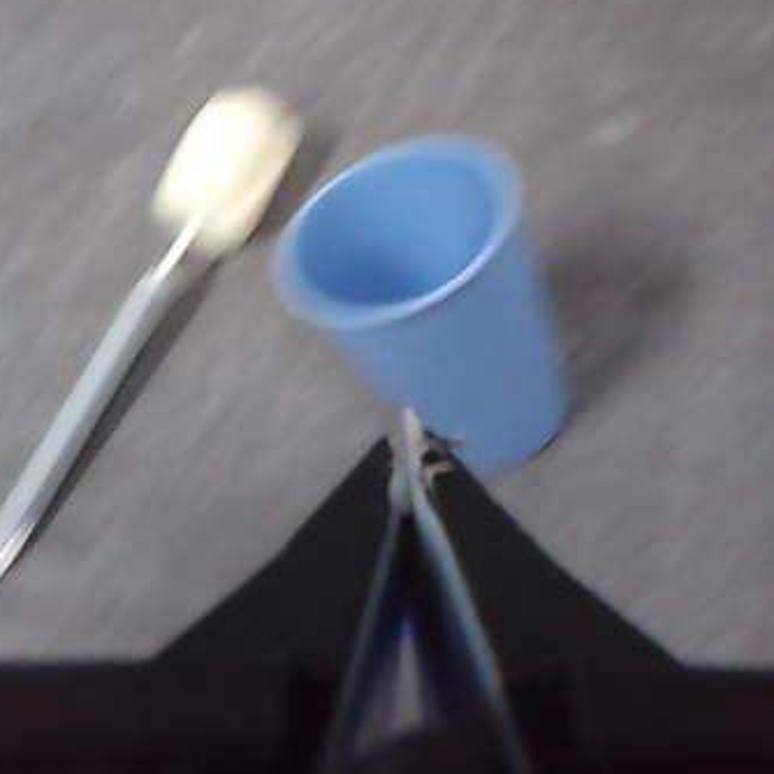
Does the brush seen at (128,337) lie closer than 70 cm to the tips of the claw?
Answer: yes
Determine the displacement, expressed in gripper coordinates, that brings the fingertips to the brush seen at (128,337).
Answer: left by 13.6 cm, then down by 14.6 cm, then forward by 34.5 cm
